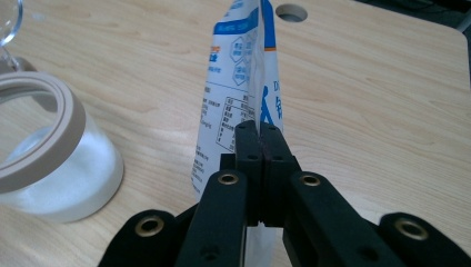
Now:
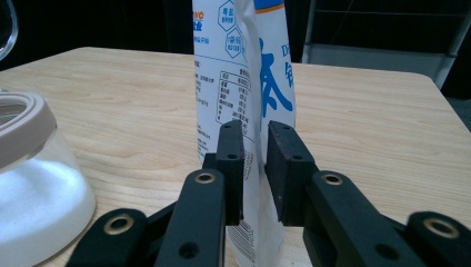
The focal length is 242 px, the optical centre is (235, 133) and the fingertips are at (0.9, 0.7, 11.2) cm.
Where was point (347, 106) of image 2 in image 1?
[366, 70]
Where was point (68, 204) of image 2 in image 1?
[105, 174]
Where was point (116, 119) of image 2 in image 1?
[126, 59]
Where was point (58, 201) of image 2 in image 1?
[96, 173]
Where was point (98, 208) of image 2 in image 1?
[125, 168]
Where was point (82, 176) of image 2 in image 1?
[110, 143]
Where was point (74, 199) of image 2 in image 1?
[109, 169]
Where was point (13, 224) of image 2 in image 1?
[66, 195]
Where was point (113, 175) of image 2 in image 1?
[133, 132]
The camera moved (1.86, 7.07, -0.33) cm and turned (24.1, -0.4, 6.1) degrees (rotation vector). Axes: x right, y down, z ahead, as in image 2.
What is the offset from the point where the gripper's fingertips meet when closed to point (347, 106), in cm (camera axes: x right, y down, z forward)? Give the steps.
Same point in image 1: (366, 70)
Lens distortion: small
With the camera's turn undone = (366, 70) rotated by (-24.1, 0.4, -6.1) degrees = (362, 160)
Disparity in y = 160 - 106 = 54 px
Pixels from centre = 160 - 133 = 27 px
Depth = (focal length · move down - pixels from centre · move ahead) / disparity = (242 · 7.07 - 27 · (-0.33)) / 54 = (1710.94 - (-8.91)) / 54 = 1719.85 / 54 = 31.8 cm
Right of the camera = (x - centre x) · depth / focal length = (347 - 235) · 31.8 / 242 = 14.7 cm
Down from the camera = (y - centre y) · depth / focal length = (106 - 133) · 31.8 / 242 = -3.5 cm
Offset = (right, down, depth) - fingertips = (14.7, -3.5, 31.8) - (0.9, 0.7, 11.2) = (13.8, -4.2, 20.6) cm
Between the fingers? no
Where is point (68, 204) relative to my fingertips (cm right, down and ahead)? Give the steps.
Same point in image 1: (105, 174)
Lens distortion: small
With the camera's turn undone = (105, 174) rotated by (-24.1, 0.4, -6.1) degrees = (94, 312)
Disparity in y = 312 - 204 = 108 px
Pixels from centre = 312 - 133 = 179 px
Depth = (focal length · move down - pixels from centre · move ahead) / disparity = (242 · 7.07 - 179 · (-0.33)) / 108 = (1710.94 - (-59.07)) / 108 = 1770.01 / 108 = 16.4 cm
Right of the camera = (x - centre x) · depth / focal length = (68 - 235) · 16.4 / 242 = -11.3 cm
Down from the camera = (y - centre y) · depth / focal length = (204 - 133) · 16.4 / 242 = 4.8 cm
Offset = (right, down, depth) - fingertips = (-11.3, 4.8, 16.4) - (0.9, 0.7, 11.2) = (-12.2, 4.1, 5.2) cm
Between the fingers? no
